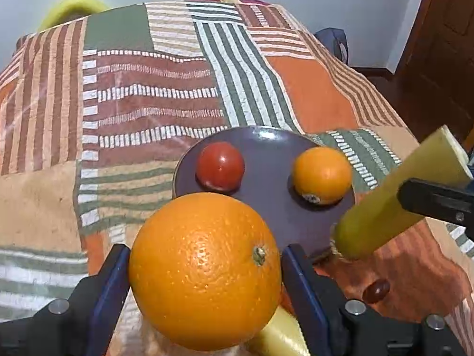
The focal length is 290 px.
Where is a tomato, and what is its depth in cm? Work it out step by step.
Pixel: (220, 165)
Edge pixels: (196, 162), (244, 171)
Apparent span = sqrt((244 - 196)^2 + (171 - 162)^2) = 49 px
Physical span ≈ 4.9 cm
Distance from the camera = focal length * physical span / apparent span = 290 * 4.9 / 49 = 29.0 cm
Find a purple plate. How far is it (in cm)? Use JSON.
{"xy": [270, 146], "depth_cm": 34.6}
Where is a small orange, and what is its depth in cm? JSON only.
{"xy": [322, 175], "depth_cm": 26.9}
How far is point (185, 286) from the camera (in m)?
0.089
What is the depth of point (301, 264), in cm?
9.7
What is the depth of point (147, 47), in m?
0.415
